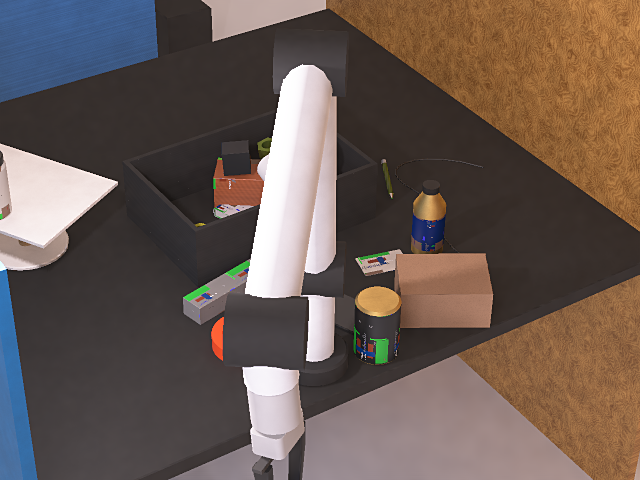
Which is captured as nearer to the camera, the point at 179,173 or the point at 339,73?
the point at 339,73

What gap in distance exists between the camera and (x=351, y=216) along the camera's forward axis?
2622mm

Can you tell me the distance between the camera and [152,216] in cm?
255.5

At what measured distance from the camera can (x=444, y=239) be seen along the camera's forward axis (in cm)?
260.9

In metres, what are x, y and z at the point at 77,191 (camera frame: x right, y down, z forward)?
(-0.424, -0.085, 2.511)

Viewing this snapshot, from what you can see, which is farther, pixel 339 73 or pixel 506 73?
pixel 506 73

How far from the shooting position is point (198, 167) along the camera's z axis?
2.689 metres

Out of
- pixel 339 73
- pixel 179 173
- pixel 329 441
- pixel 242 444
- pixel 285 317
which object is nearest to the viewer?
pixel 285 317

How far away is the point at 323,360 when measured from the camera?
2.283 metres

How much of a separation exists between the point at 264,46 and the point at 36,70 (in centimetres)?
69.5

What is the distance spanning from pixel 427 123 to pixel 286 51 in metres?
1.131

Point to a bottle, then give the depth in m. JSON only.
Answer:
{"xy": [428, 220], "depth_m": 2.515}

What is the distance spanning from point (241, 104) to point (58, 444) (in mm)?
1033

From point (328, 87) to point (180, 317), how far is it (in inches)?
28.10

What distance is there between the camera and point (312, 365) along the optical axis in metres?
2.273

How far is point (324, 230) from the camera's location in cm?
209.5

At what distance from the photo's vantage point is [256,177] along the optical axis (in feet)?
8.619

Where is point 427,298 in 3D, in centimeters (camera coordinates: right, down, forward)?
(17.7, 9.6, 236.8)

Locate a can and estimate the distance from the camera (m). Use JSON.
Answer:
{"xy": [377, 325], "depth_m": 2.274}
